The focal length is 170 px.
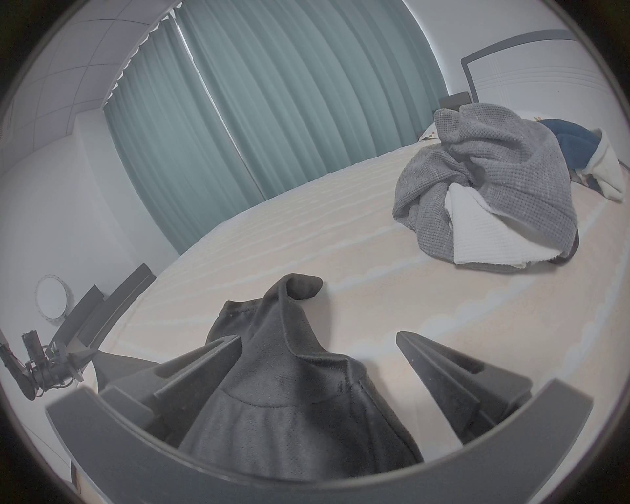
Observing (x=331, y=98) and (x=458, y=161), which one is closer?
(x=458, y=161)

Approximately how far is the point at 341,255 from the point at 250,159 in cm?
137.7

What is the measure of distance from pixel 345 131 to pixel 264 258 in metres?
1.182

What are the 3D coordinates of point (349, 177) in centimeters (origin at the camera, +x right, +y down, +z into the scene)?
(13.4, -29.3, 62.4)

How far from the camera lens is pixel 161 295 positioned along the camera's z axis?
45.1 cm

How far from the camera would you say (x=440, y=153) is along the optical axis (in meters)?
0.163

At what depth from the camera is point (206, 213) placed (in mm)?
1565

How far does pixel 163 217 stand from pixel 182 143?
98.6cm

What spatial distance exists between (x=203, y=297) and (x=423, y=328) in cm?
36.4

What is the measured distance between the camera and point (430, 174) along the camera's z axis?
166 mm

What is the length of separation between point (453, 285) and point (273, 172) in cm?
141.1

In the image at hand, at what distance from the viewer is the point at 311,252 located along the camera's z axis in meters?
0.261

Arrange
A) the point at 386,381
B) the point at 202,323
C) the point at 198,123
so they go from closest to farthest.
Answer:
the point at 386,381
the point at 202,323
the point at 198,123

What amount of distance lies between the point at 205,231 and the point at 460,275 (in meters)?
2.111

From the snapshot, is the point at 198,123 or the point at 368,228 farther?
the point at 198,123

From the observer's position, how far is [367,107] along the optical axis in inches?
36.83

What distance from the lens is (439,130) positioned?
0.520 feet

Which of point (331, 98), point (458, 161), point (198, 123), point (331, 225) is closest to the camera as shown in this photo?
point (458, 161)

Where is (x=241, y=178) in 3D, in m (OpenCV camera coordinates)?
(-0.634, -0.637, 1.328)

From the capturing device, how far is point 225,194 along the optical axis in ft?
4.674

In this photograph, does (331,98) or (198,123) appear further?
(198,123)

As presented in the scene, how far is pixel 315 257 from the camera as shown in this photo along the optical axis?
24.6 cm

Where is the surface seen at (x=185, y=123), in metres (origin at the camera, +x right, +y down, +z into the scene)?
(-1.148, -1.145, 1.037)
